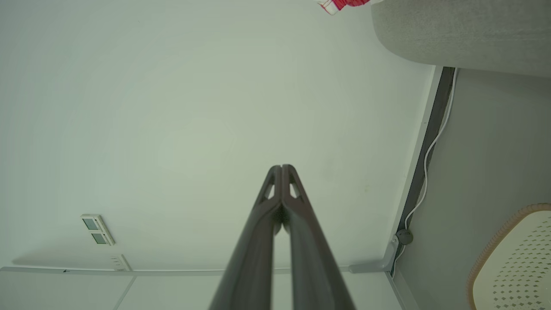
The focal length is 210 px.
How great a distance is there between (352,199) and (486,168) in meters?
0.36

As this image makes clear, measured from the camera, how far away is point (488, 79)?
44.4 cm

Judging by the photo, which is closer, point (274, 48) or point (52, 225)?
point (274, 48)

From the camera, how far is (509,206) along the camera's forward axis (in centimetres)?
41.3

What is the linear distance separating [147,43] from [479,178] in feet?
2.78

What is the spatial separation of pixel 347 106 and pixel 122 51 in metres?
0.58

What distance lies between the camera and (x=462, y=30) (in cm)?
18.9

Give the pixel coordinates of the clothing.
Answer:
[344,4]

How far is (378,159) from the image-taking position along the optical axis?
0.65 meters

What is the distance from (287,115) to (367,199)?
409mm

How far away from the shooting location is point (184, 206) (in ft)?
2.35

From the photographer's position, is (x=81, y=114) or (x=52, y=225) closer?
(x=81, y=114)

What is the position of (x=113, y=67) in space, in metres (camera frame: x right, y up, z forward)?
(-0.404, 0.216, 0.520)

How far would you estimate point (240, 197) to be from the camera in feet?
2.32

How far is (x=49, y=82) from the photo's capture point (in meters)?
0.53

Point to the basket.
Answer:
[516,258]

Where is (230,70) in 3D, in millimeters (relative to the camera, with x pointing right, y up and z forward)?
(-111, 206, 527)

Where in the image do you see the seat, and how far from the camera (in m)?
(465, 34), 0.188 m

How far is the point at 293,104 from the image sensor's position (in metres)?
0.57

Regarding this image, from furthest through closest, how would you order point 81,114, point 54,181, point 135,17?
point 54,181
point 81,114
point 135,17
